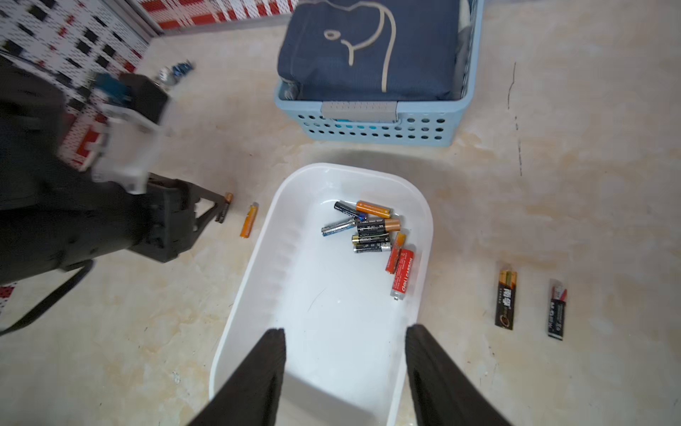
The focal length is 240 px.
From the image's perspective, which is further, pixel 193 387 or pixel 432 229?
pixel 193 387

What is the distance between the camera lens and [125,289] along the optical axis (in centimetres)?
36.1

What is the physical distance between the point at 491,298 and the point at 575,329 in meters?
0.066

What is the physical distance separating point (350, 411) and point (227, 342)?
135 millimetres

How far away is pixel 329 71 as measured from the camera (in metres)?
0.253

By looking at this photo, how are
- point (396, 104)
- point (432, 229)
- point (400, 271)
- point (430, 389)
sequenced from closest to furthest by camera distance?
point (430, 389) < point (432, 229) < point (396, 104) < point (400, 271)

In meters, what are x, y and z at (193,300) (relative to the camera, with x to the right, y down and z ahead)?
(-0.202, 0.114, 0.321)

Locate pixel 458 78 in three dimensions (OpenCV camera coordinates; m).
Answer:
(0.119, -0.125, 0.245)

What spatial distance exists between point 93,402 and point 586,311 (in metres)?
0.582

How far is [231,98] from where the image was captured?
426 millimetres

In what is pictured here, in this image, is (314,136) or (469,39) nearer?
(469,39)

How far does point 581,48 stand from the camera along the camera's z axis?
11.13 inches

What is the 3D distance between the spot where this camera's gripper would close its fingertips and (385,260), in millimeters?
179

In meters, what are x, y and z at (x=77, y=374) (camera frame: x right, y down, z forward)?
(-0.380, 0.219, 0.340)

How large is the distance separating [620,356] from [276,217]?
1.069 ft

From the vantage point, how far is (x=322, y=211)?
0.308 metres

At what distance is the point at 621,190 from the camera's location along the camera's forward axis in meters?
0.230

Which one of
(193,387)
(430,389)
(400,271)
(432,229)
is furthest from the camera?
(193,387)

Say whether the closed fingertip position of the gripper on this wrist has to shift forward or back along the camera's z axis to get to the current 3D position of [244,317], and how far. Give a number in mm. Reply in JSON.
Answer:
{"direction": "forward", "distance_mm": 145}

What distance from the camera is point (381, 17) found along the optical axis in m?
0.258

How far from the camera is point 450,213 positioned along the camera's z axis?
0.872ft

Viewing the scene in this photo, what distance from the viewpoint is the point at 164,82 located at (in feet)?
1.536

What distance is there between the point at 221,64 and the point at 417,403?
0.569m

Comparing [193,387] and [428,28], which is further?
[193,387]

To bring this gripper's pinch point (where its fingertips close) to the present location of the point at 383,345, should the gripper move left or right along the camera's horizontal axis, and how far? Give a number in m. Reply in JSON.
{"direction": "right", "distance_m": 0.041}

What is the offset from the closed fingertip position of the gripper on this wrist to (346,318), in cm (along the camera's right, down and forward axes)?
(0.3, 6.1, 16.5)

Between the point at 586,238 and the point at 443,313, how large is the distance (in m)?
0.149
